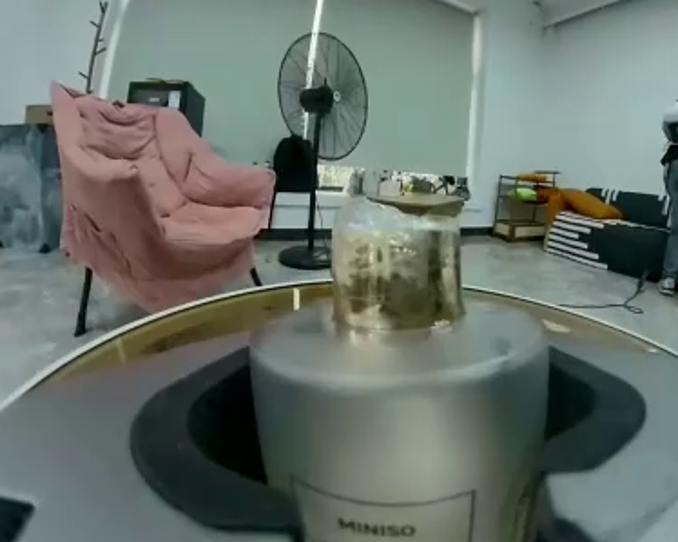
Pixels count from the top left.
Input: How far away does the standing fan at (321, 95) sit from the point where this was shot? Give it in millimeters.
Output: about 1448 mm
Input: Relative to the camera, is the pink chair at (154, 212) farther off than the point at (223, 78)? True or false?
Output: false
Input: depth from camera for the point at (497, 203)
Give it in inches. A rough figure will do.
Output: about 105 in
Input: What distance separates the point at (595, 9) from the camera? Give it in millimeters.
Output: about 1271 mm
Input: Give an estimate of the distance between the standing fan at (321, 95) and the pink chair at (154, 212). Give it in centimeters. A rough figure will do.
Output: about 128 cm
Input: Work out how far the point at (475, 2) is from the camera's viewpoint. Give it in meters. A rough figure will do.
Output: about 1.76 m
